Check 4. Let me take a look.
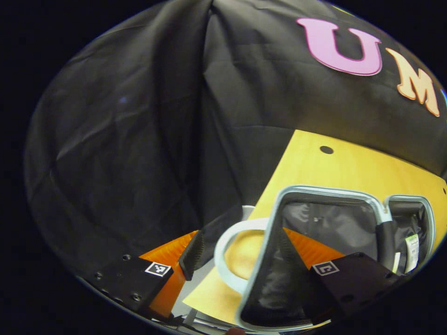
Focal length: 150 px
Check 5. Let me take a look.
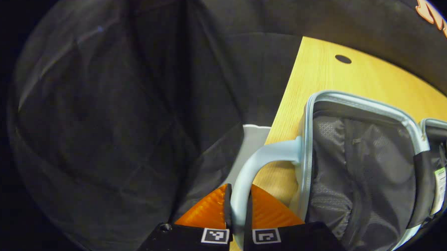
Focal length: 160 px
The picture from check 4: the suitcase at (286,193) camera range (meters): 0.229
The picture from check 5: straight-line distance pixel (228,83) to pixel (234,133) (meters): 0.310
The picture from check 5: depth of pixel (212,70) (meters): 0.577
